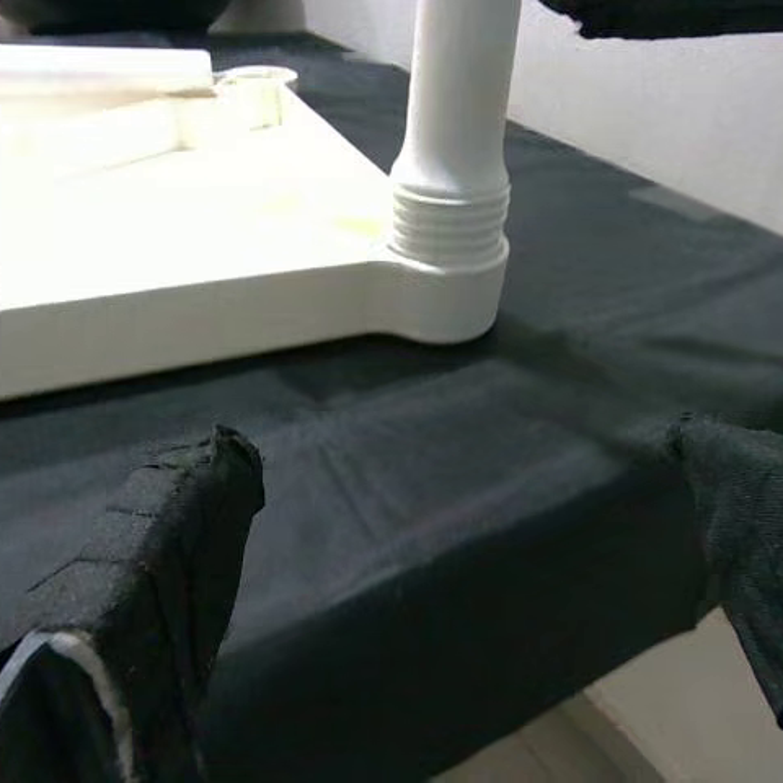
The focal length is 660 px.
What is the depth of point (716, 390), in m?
0.28
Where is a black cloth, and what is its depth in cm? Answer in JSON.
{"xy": [472, 542], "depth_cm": 21.1}
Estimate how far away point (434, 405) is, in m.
0.26
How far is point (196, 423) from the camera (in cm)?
24.8
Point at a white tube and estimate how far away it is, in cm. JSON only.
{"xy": [449, 178], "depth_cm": 27.0}
